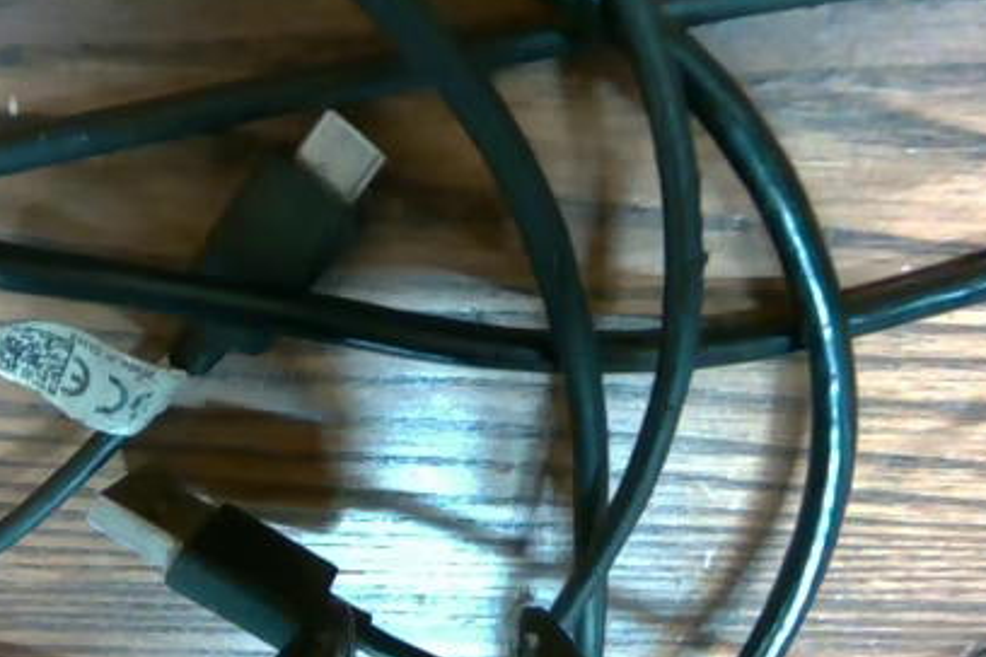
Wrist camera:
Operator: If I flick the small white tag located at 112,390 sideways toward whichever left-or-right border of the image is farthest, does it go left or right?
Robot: right
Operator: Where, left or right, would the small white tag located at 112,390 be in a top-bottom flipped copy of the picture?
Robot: left
